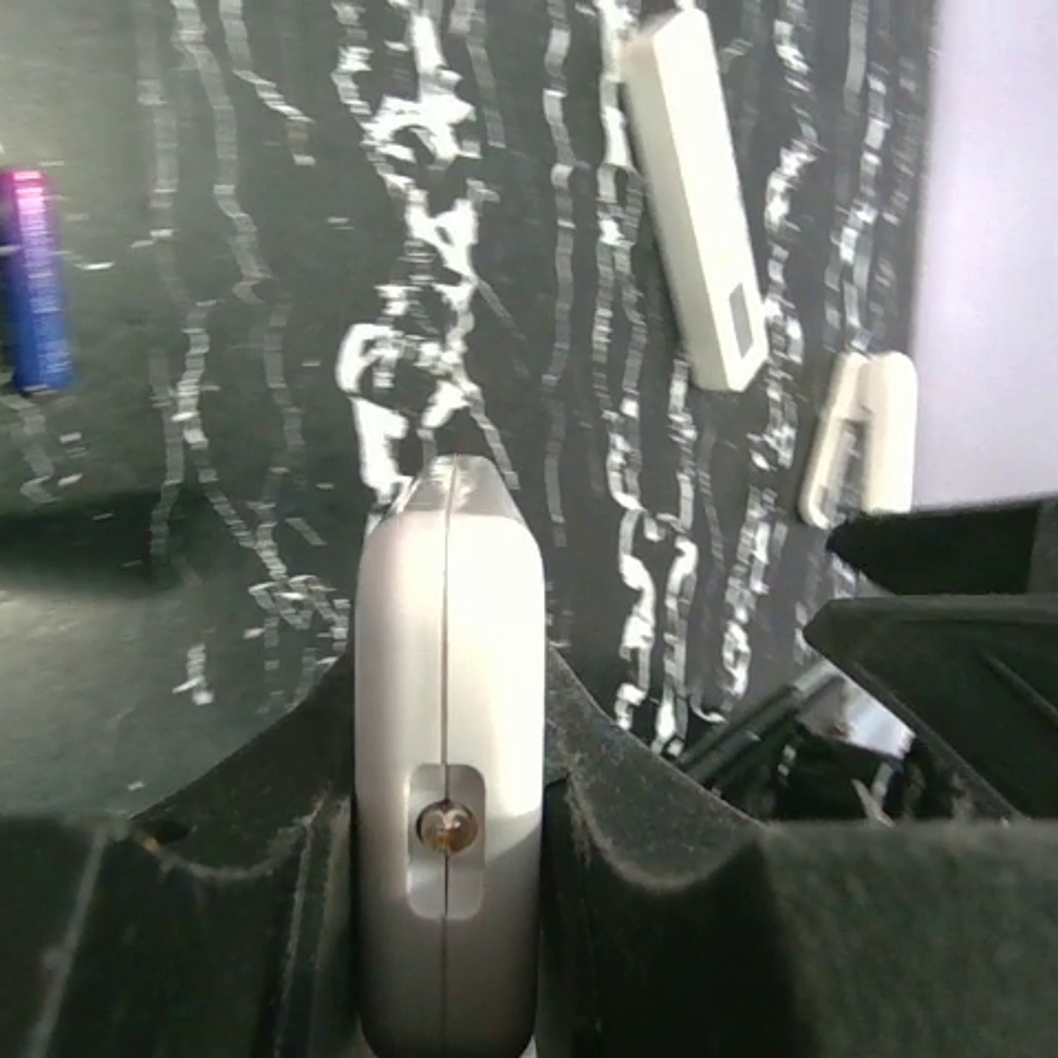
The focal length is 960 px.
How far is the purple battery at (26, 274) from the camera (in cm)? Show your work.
Real span ≈ 4.3 cm
Endpoints: (11, 167), (43, 392)
Apparent span = √((43 − 11)² + (392 − 167)²) = 227 px
Distance = focal length × real span / apparent span = 960 × 4.3 / 227 = 18.2 cm
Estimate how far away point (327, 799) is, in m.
0.085
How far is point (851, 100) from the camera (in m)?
0.519
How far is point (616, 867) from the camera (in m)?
0.060
